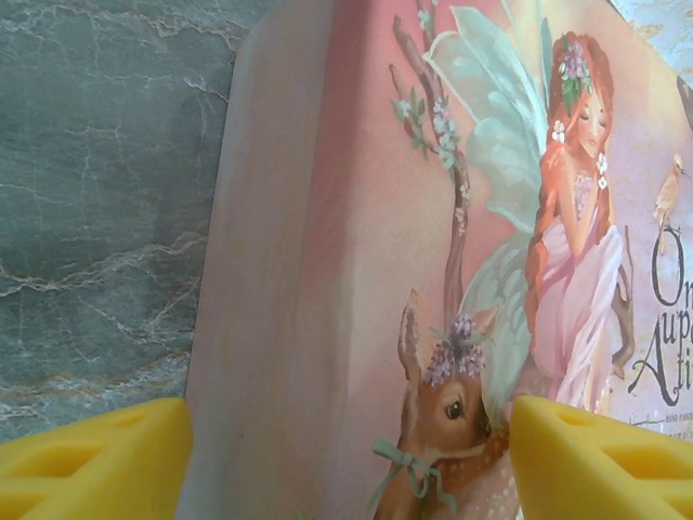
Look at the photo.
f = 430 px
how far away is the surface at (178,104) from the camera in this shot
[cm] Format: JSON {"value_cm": 13.5}
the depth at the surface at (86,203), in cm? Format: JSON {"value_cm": 12.1}
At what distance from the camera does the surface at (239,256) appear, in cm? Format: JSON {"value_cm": 11.0}
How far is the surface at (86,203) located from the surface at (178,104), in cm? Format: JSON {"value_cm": 4.2}
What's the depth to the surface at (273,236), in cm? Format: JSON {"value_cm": 9.4}
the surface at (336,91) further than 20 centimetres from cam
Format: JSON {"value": false}
